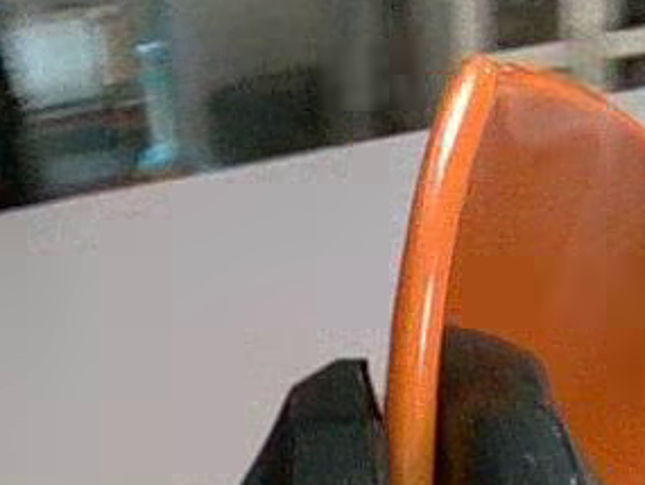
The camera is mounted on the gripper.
What's the depth of the spot at pixel (428, 474) in this frame?
7.5 cm
Please estimate how far the spot at pixel (428, 474) lies from the spot at pixel (440, 171).
3.0 cm
Straight-line distance, the spot at pixel (621, 291) to the spot at pixel (609, 125)?
3.4 cm
Estimate the distance between the camera and the spot at pixel (621, 291).
15.6 cm
Distance, the spot at pixel (449, 152) to the spot at pixel (496, 434)?
3.1 cm
I'd like to know how much farther the spot at pixel (609, 125) is than the spot at pixel (440, 171) from where the camera is.
4.5 cm
Give me the depth of the spot at pixel (496, 434).
7.2 cm
Compute the depth of the spot at pixel (449, 152) in camera coordinates.
9.2 cm
